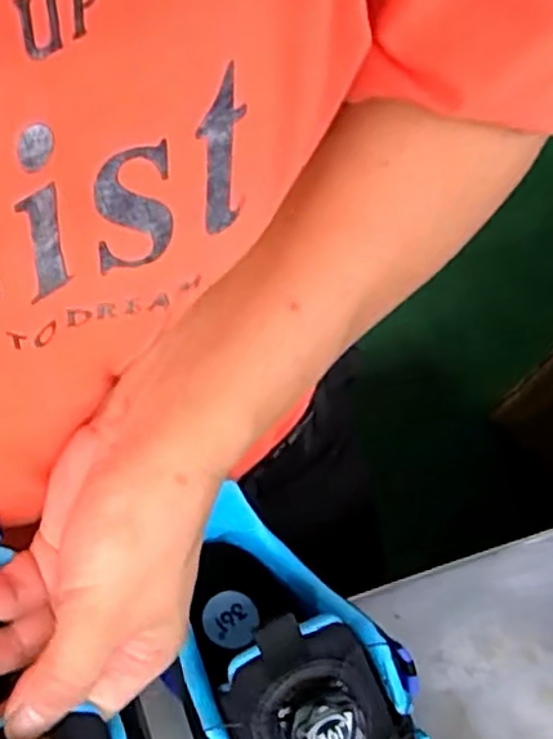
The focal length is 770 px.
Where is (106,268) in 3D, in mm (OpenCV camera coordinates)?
(-44, -25, 199)

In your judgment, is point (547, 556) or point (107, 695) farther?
point (547, 556)

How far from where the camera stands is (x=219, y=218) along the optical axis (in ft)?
0.69

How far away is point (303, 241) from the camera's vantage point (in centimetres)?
26.7

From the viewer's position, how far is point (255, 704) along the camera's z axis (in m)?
0.26

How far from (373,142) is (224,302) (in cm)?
7.0

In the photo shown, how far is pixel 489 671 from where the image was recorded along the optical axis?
15.35 inches

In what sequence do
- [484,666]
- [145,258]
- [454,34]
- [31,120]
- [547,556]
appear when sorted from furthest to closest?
[547,556] → [484,666] → [454,34] → [145,258] → [31,120]

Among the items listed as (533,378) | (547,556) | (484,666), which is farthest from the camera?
(533,378)

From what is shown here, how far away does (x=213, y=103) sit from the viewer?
0.19 m

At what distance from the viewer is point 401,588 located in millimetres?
403

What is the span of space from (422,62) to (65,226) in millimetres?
132

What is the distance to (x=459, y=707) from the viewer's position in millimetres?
379

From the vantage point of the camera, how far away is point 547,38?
0.801ft

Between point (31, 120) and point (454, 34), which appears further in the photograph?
point (454, 34)

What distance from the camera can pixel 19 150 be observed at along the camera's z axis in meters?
0.16

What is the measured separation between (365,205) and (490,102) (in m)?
0.05

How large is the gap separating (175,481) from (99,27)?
130mm

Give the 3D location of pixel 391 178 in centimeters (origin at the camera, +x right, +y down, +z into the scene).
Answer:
(3.6, -6.1, 27.3)

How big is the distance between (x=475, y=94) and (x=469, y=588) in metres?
0.26

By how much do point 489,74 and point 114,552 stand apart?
18.1 cm

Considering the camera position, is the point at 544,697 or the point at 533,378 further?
the point at 533,378

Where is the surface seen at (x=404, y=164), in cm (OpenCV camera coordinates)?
(4.0, -6.5, 27.3)
